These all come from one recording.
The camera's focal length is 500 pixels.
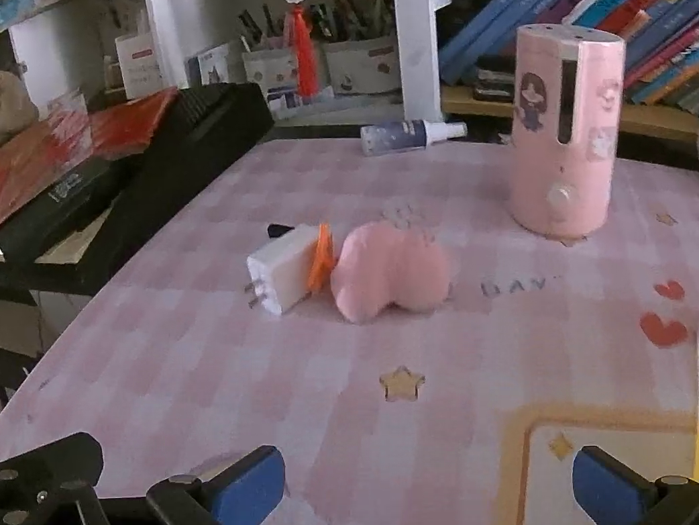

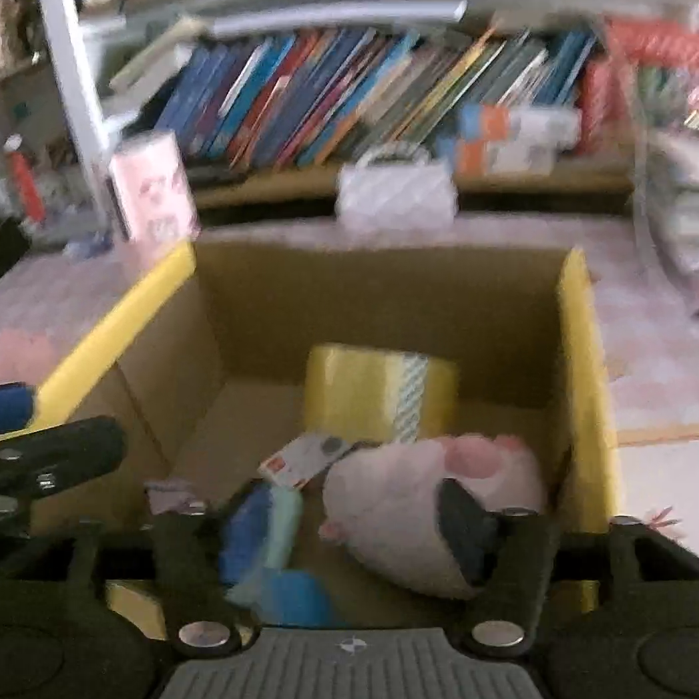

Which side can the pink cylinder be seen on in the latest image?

left

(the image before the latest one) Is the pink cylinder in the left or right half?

right

